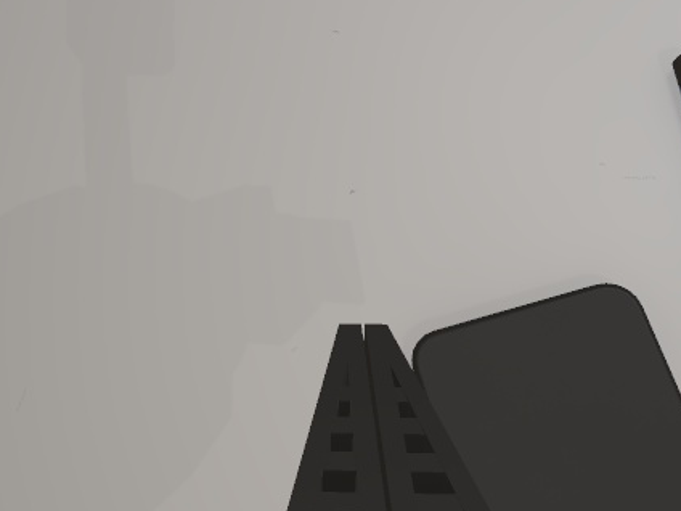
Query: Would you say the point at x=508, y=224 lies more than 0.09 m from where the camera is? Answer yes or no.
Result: yes
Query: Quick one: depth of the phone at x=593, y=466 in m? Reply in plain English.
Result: Close to 0.177 m.
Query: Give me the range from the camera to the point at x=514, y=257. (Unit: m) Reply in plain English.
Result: Approximately 0.201 m.
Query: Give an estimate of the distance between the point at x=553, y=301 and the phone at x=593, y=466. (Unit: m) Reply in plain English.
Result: Somewhere around 0.047 m.
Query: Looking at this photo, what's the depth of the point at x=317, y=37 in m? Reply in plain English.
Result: Approximately 0.229 m.
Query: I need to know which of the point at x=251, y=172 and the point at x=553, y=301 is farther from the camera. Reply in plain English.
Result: The point at x=251, y=172 is farther.
